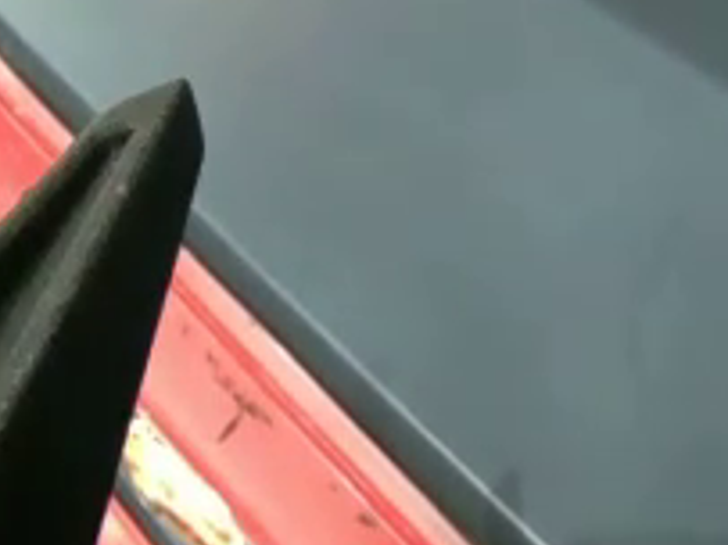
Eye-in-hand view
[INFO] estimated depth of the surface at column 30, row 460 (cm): 9
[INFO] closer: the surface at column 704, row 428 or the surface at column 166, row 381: surface at column 704, row 428
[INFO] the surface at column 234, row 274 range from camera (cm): 28
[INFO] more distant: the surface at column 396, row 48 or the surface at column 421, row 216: surface at column 396, row 48
